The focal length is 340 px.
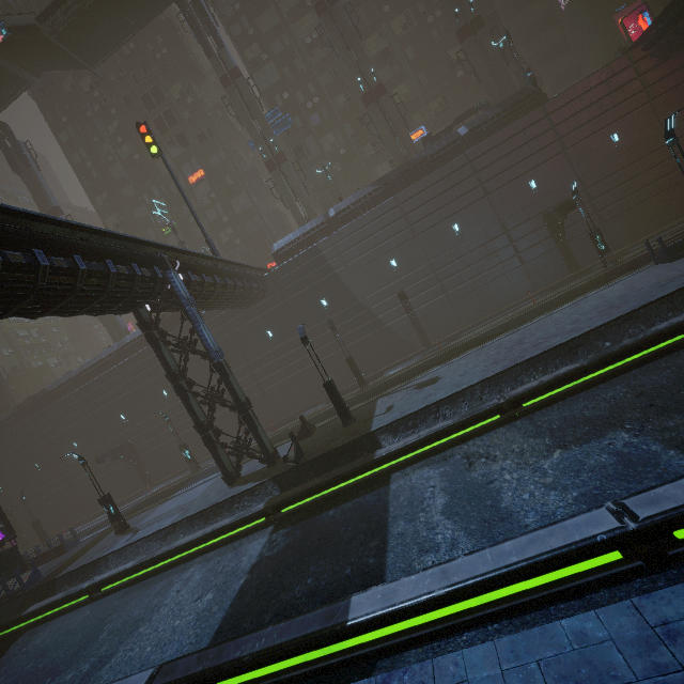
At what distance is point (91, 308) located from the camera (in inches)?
560

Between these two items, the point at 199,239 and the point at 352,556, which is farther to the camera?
the point at 199,239

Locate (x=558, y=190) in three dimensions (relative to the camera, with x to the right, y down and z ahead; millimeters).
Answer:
(16226, -11338, 25641)

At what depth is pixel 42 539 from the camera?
31.1m

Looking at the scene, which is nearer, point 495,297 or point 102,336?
point 495,297

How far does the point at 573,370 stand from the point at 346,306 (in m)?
19.6

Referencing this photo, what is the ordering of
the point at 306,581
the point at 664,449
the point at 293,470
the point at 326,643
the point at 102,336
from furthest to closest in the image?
the point at 102,336, the point at 293,470, the point at 306,581, the point at 664,449, the point at 326,643

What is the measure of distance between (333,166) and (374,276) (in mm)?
17939

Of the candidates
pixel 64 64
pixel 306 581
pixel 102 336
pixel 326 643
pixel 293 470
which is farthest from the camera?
pixel 102 336

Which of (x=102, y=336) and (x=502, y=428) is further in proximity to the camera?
(x=102, y=336)

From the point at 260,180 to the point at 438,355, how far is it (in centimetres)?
3417

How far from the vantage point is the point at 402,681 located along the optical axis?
4.40 m

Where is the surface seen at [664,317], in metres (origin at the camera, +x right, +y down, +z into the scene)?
(11.31, -0.84, 12.01)

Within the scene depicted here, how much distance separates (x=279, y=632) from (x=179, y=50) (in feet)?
180

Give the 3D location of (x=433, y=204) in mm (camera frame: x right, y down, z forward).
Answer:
(7160, -10761, 26797)

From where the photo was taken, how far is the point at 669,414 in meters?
8.13

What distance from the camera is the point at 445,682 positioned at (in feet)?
13.6

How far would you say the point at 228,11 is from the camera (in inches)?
1443

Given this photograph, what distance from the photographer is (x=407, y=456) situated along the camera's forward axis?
12625mm

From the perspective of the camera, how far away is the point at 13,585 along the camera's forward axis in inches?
778

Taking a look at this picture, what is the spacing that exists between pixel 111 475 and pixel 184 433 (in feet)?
32.0

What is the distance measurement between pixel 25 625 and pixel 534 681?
23.9 metres

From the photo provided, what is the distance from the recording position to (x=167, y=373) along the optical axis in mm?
17516
